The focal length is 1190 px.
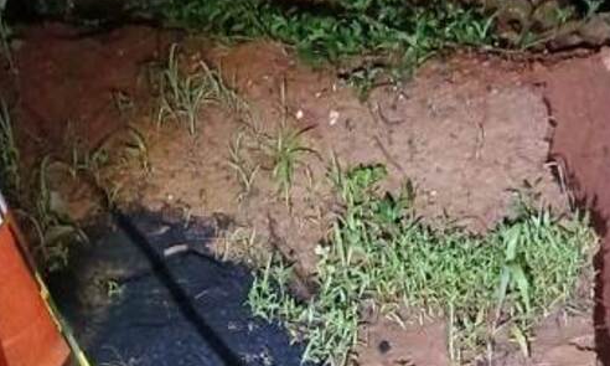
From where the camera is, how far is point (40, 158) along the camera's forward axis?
3.09 meters

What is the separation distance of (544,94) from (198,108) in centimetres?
91

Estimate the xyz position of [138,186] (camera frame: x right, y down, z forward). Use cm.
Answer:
(-41, 1, 304)

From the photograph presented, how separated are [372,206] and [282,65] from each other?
567mm

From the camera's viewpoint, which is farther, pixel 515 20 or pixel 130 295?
pixel 515 20

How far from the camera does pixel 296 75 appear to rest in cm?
319

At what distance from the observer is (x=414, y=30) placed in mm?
3255

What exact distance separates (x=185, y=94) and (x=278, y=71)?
257 millimetres

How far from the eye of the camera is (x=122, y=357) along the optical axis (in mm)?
2670

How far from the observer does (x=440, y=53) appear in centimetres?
321

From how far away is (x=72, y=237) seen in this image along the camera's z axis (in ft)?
9.64

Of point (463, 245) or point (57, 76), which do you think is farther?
point (57, 76)

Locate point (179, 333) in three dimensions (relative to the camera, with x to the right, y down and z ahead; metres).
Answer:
(-0.28, 0.33, 2.71)

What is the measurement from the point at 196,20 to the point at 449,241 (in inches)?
42.3

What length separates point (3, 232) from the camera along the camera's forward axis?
2558mm

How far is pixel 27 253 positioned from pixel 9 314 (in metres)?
0.16

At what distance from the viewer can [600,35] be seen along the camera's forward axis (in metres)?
3.27

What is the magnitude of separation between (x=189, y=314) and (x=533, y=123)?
990mm

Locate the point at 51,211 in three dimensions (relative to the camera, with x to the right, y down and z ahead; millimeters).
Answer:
(-612, 66, 2979)

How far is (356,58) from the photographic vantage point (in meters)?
3.22
